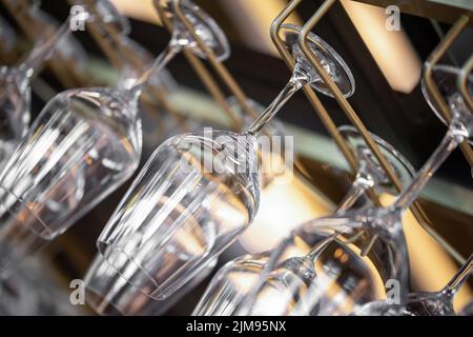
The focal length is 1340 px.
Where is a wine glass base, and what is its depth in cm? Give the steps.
Position in the image: (373, 162)
Endpoints: (338, 127), (408, 183)
Size in the image = √((408 − 338)² + (183 − 127)²) = 90 px
Physical size ≈ 6.8 cm
Distance = focal length × physical size ÷ size in the image = 1340 × 6.8 ÷ 90 = 101.2 cm
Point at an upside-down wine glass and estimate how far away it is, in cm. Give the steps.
Position in the image: (199, 192)
Endpoints: (123, 276), (331, 48)
Size in the image = √((331 − 123)² + (276 − 48)²) = 309 px
Physical size ≈ 21.2 cm
Distance = focal length × physical size ÷ size in the image = 1340 × 21.2 ÷ 309 = 91.9 cm
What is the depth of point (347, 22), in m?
1.06
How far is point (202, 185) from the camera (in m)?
0.91
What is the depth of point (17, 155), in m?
1.03
